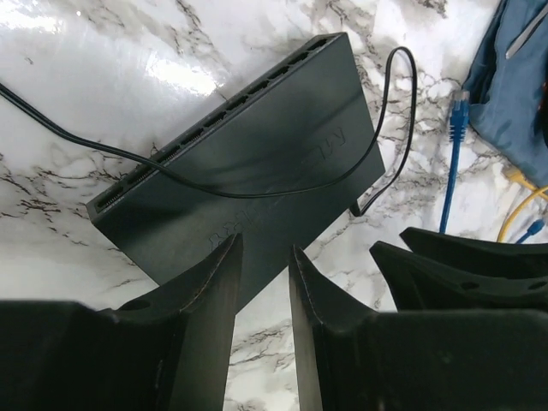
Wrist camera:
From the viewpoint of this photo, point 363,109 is 0.203 m away.
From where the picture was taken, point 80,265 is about 0.166 m away.
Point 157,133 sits 0.165 m from the camera.
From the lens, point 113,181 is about 0.161 m away.
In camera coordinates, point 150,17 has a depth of 0.147 m.
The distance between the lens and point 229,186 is 0.169 m.
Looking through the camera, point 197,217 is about 0.165 m away.
